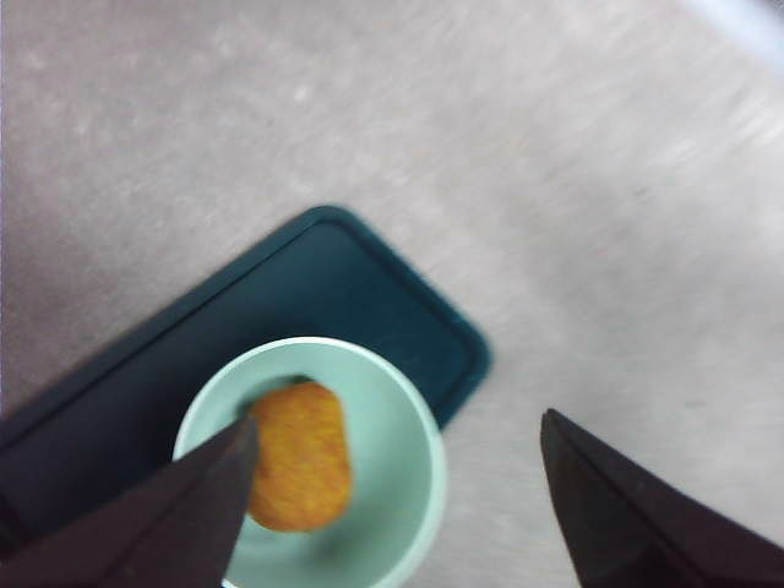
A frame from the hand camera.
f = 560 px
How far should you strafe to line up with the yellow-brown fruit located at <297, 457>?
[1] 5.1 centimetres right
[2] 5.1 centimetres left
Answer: [2] 5.1 centimetres left
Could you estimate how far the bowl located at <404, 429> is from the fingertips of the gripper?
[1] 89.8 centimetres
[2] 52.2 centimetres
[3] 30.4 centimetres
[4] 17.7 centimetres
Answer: [4] 17.7 centimetres
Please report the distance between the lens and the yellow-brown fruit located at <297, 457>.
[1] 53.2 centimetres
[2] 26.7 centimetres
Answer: [2] 26.7 centimetres
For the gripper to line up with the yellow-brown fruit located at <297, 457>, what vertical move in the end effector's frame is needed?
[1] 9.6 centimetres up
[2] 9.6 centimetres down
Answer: [2] 9.6 centimetres down
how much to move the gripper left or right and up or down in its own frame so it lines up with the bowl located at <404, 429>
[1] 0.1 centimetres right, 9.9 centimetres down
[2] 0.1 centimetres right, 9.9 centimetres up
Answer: [1] 0.1 centimetres right, 9.9 centimetres down
